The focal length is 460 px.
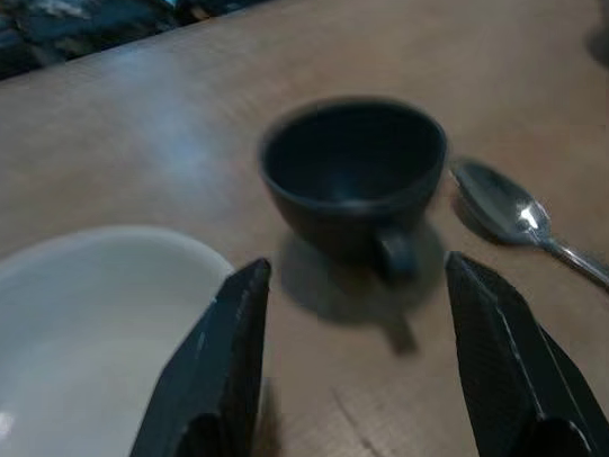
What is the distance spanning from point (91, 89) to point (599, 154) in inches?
16.91

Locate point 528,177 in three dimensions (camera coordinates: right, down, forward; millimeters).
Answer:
(134, -31, 271)

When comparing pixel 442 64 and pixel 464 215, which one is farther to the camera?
pixel 442 64

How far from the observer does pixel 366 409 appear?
18.5cm

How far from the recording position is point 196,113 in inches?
15.17

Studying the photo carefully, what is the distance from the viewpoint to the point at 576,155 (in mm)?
279

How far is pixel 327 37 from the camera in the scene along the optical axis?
466mm

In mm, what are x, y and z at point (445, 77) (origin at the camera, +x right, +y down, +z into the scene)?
(115, -123, 371)

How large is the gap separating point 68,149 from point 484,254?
0.316 m

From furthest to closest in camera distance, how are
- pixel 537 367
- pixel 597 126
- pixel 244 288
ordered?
pixel 597 126 → pixel 244 288 → pixel 537 367

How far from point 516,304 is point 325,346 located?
0.132m

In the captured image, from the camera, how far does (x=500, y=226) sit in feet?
0.803

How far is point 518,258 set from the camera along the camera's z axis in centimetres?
22.9

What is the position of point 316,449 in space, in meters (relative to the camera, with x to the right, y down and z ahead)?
(0.005, 0.083, 0.177)

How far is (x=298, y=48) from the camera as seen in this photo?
0.454 m

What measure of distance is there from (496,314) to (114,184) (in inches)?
11.70

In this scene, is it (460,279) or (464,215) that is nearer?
(460,279)

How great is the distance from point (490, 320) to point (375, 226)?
119mm

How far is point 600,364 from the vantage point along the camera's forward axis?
0.184m

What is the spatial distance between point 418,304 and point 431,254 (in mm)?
32

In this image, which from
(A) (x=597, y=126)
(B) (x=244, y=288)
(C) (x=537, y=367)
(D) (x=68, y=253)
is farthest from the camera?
(A) (x=597, y=126)

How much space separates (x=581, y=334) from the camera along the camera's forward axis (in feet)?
0.639
